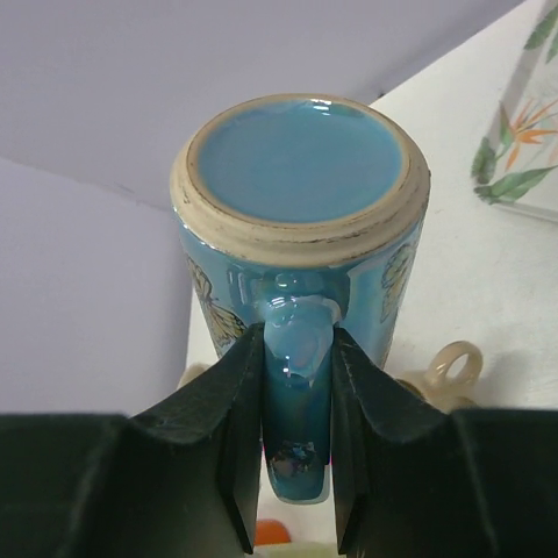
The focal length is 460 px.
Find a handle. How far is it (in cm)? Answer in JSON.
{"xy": [300, 322], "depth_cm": 12.6}
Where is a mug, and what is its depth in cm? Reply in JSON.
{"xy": [300, 191], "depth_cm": 13.6}
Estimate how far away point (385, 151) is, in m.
0.147
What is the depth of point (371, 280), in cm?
14.2
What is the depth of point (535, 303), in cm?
40.0
